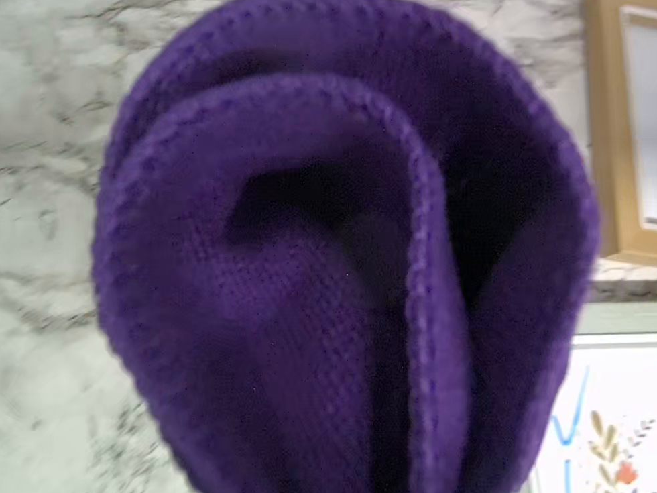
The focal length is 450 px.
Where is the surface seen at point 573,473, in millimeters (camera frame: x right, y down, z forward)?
(133, 113, 259)

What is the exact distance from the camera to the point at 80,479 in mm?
237

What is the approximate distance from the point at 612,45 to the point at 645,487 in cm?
25.6

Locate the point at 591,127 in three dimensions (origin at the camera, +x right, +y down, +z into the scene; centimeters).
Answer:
(17.7, -7.6, 29.7)

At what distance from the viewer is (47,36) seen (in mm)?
267

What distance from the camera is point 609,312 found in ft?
0.913

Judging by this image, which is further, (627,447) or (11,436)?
(627,447)

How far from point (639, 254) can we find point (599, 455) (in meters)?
0.112

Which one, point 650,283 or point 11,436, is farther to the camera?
point 650,283

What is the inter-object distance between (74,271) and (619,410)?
0.313 m

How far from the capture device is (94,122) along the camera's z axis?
10.36 inches

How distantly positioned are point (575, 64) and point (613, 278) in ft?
0.457

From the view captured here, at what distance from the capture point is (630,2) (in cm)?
30.7

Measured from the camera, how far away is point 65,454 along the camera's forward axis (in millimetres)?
237

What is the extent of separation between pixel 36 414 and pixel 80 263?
2.84 inches

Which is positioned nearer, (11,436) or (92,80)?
(11,436)

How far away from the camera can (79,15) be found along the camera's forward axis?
0.272 metres

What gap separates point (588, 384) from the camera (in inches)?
10.57

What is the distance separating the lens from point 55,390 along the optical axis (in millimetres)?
240

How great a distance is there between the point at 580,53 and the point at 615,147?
70 mm

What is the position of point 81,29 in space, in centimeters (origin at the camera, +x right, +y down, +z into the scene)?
(-15.5, -12.8, 27.1)
